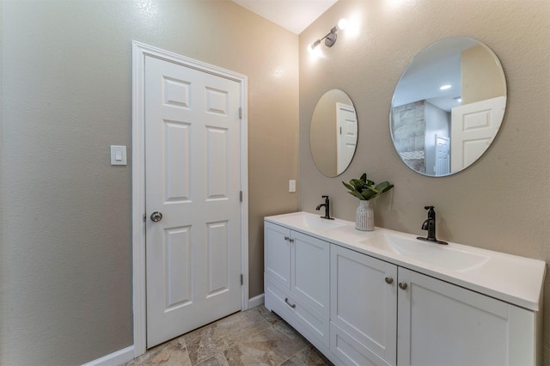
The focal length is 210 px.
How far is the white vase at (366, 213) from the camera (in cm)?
150.0
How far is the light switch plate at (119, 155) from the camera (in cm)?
137.5
